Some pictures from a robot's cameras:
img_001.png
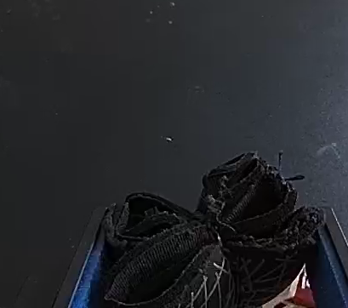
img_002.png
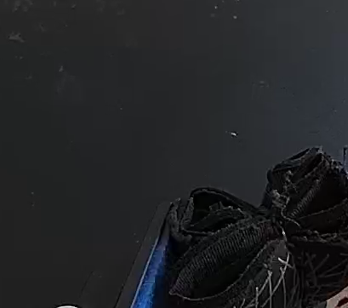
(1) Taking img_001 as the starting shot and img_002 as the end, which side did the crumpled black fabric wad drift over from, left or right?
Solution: left
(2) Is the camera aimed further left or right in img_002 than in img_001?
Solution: left
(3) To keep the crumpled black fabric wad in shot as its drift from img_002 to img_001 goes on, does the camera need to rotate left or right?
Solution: left
